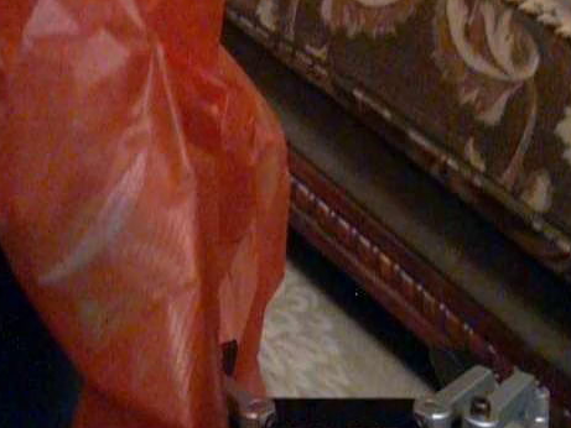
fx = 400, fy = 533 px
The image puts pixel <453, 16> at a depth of 48.9 cm.
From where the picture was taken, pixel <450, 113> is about 48.8 cm away.
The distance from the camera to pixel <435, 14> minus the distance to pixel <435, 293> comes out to -10.5 cm.
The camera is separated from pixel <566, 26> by 45.7 cm.
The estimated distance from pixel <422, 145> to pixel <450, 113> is 4.4 cm.
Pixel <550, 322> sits 55.5 cm from the camera.
